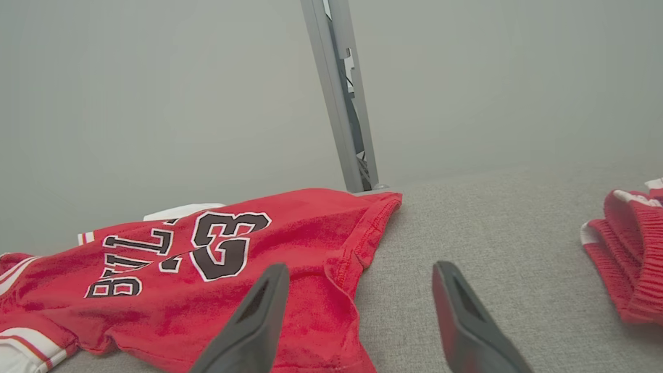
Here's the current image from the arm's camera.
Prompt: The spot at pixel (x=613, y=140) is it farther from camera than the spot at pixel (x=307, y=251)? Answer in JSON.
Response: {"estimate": true}

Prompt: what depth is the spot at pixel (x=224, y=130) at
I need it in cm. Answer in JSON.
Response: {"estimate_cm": 71.3}

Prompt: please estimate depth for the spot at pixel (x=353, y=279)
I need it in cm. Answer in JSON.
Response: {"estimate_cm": 23.5}

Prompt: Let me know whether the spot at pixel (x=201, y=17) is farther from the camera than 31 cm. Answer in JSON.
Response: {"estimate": true}

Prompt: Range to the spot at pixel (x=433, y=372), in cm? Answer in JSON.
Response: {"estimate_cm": 18.5}

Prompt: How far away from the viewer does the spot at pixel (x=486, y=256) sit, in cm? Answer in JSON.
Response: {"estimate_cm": 26.3}

